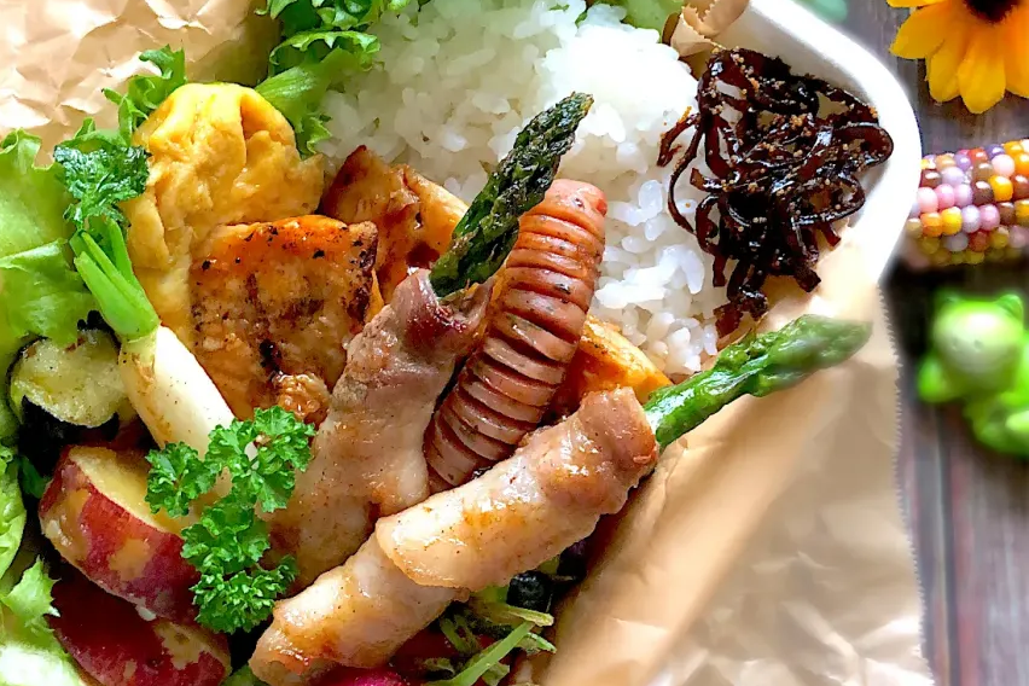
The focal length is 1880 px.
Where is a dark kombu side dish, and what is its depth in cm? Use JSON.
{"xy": [771, 173], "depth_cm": 32.3}
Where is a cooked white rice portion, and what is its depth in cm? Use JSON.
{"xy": [509, 81], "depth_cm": 34.4}
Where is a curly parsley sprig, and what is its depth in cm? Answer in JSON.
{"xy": [234, 512], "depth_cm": 30.7}
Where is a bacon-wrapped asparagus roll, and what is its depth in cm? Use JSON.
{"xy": [519, 507], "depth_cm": 30.2}
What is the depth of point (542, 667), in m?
0.321
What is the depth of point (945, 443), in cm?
37.2
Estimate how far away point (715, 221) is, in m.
0.336
